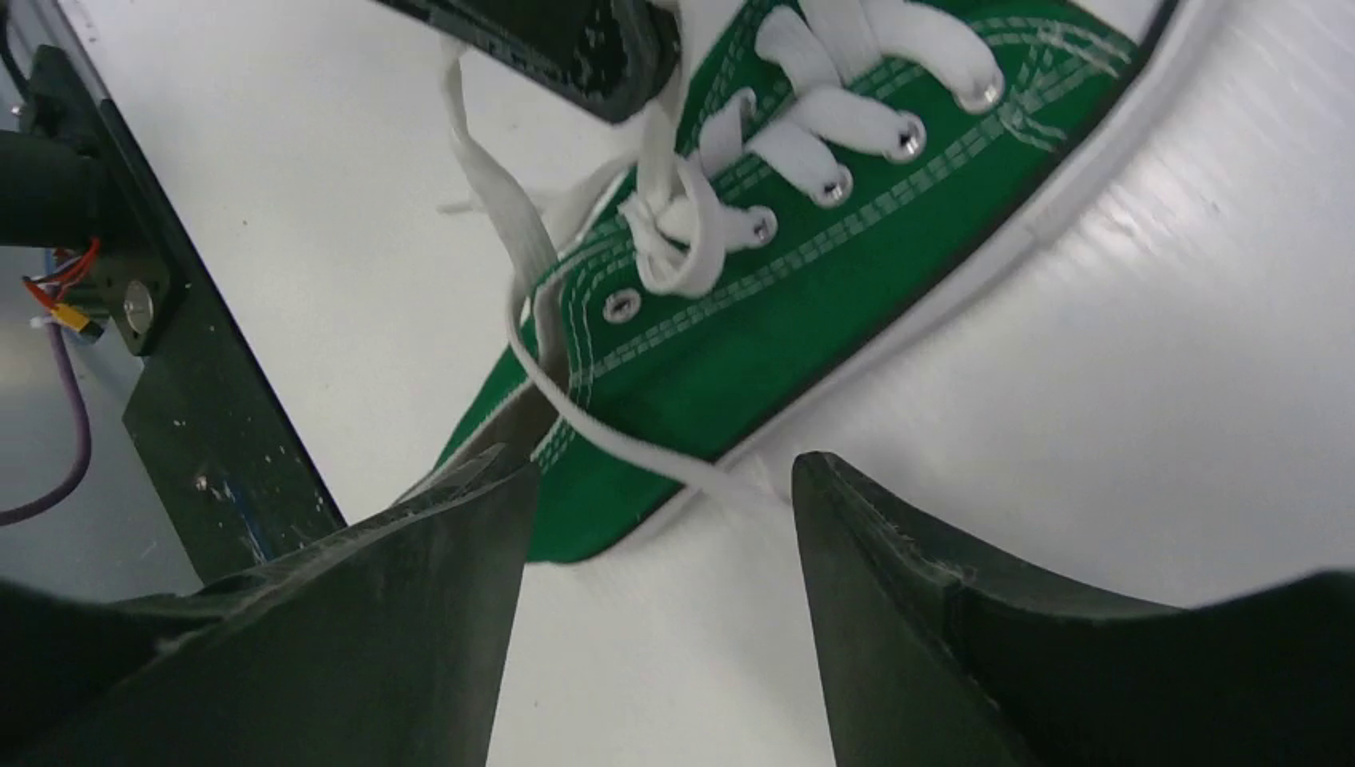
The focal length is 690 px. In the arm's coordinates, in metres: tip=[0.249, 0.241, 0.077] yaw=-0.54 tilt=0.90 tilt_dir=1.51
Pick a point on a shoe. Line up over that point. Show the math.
Shoe: at (895, 136)
Spot straight below the gripper: (745, 433)
Offset right in the image: about 0.041 m
Offset up in the image: about 0.069 m
Image right, in the arm's axes = (cos(yaw), sin(yaw)) = (cos(-0.54), sin(-0.54)) = (0.858, -0.514)
Image up, in the arm's axes = (-sin(yaw), cos(yaw)) = (0.514, 0.858)
Move = offset right * image right + offset up * image up = 0.041 * (0.858, -0.514) + 0.069 * (0.514, 0.858) = (0.071, 0.038) m
Goal = tip + move = (0.249, 0.241) + (0.071, 0.038) = (0.320, 0.279) m
Length of the move = sqrt(0.071^2 + 0.038^2) = 0.081 m
Lined up before moving (within 0.02 m)? 0.081 >= 0.02, so no
